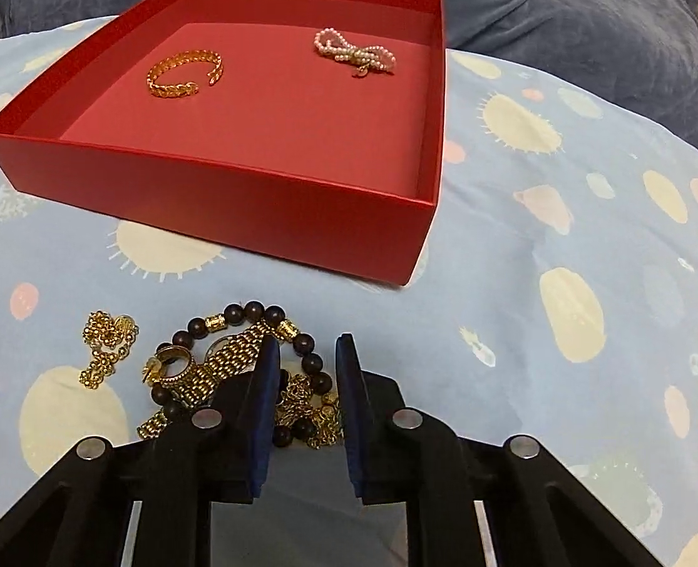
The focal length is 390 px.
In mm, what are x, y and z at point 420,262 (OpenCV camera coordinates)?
(32, -9, 171)

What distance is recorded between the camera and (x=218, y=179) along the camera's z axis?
0.408 ft

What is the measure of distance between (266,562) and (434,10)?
1.160 ft

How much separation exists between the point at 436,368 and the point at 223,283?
9.3cm

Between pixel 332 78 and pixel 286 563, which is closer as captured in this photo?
pixel 286 563

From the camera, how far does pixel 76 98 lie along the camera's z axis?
19.5cm

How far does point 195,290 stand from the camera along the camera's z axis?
0.152m

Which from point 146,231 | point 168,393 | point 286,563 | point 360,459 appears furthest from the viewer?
point 146,231

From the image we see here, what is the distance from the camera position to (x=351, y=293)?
0.523 ft

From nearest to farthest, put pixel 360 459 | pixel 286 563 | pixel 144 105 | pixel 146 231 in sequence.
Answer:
1. pixel 360 459
2. pixel 286 563
3. pixel 146 231
4. pixel 144 105

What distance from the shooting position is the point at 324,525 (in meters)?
0.113

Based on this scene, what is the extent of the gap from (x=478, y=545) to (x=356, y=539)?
0.260 feet

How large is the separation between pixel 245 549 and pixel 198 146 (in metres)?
0.198

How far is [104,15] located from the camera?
623 mm

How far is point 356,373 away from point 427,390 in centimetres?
5.3

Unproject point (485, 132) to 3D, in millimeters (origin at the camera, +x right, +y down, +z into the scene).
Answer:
(91, -95, 227)

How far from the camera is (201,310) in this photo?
0.485 feet

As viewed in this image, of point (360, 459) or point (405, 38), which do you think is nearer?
point (360, 459)

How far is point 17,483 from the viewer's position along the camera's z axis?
9.5 cm

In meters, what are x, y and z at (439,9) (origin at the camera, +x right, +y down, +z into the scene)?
(0.072, -0.194, 0.223)

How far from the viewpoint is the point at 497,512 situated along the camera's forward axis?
6.7 centimetres

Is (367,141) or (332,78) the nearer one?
(367,141)

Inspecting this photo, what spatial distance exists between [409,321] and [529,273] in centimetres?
6.7
